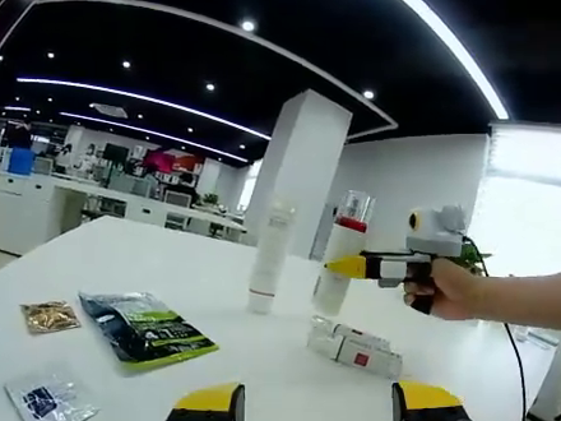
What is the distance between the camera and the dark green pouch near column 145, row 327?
9.2 in

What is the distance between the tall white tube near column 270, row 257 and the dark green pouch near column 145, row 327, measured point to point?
8.4 in

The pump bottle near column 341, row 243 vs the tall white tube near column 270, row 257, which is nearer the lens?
the pump bottle

